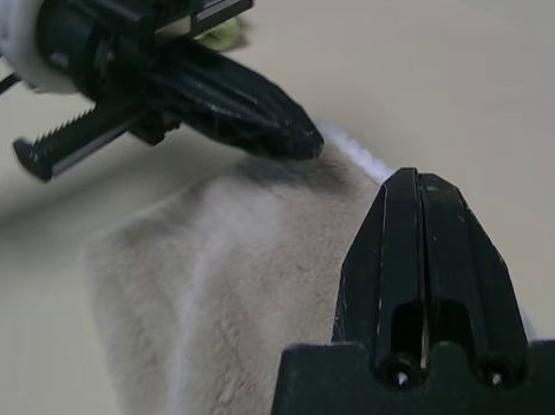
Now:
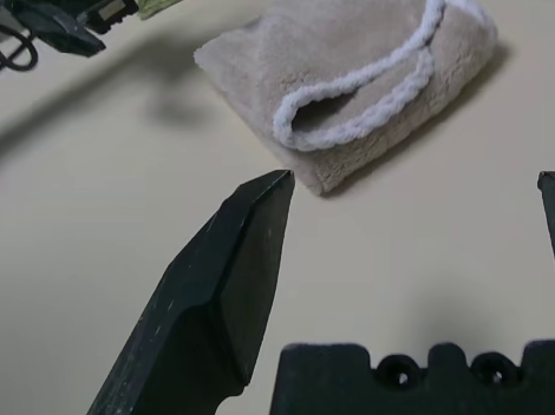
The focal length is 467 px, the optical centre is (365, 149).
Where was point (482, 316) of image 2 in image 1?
out of view
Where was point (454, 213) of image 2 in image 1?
out of view
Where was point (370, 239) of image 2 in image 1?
out of view
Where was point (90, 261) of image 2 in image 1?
out of view
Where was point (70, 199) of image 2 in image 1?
out of view
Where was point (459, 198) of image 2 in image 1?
out of view
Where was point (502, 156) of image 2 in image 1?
out of view
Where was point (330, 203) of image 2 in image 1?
out of view
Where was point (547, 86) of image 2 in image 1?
out of view
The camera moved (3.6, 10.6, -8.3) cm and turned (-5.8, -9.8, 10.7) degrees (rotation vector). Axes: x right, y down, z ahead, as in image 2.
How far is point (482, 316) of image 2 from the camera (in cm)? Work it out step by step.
Match in image 1: out of view, so can't triangulate
Depth: about 17.0 cm
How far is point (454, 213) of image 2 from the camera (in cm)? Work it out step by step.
Match in image 1: out of view, so can't triangulate
Depth: about 20.5 cm
